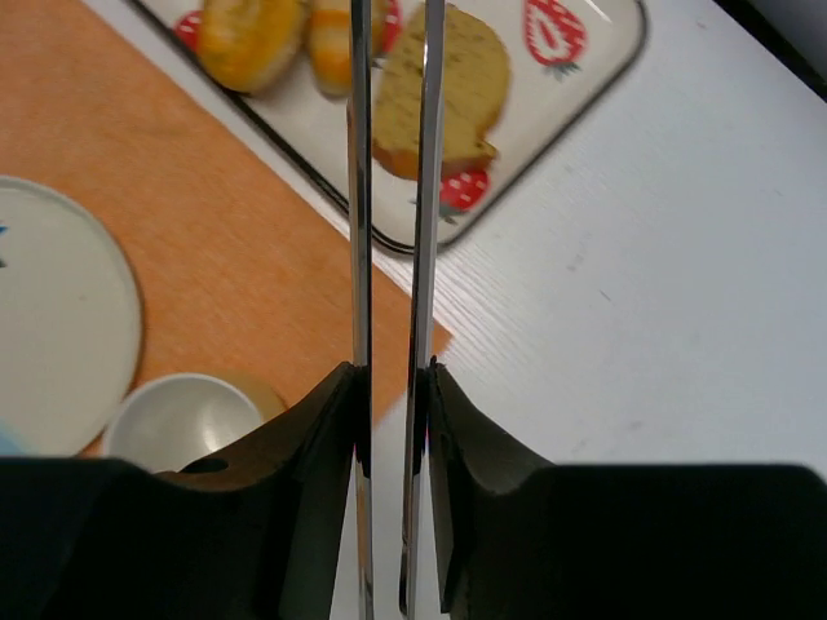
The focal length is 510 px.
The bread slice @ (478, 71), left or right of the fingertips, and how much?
4.9 cm right

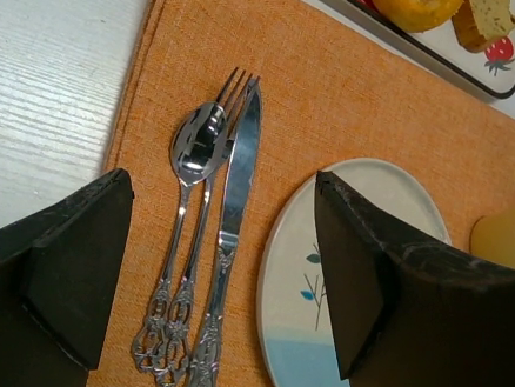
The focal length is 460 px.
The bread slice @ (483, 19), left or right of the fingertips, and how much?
25.8 cm right

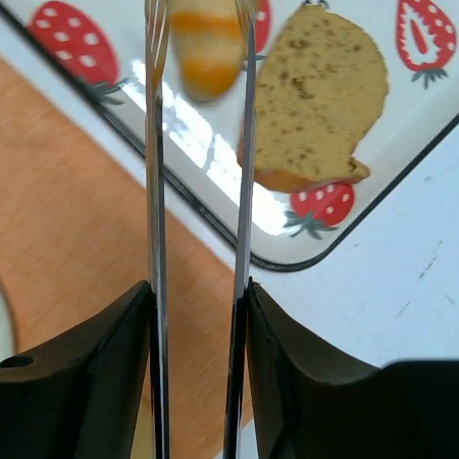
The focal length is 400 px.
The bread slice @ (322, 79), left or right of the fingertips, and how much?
7.6 cm right

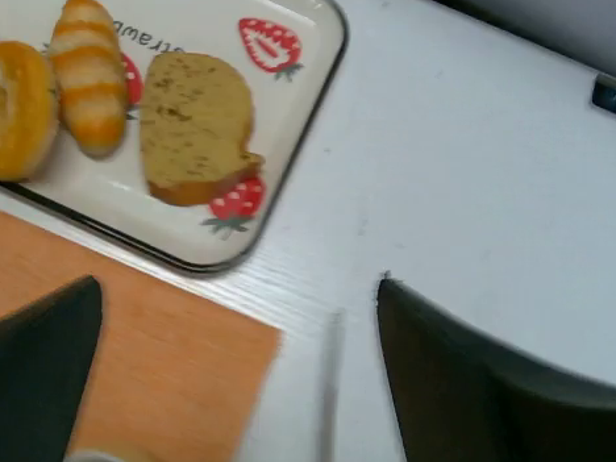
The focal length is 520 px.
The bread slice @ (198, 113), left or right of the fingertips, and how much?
4.2 cm left

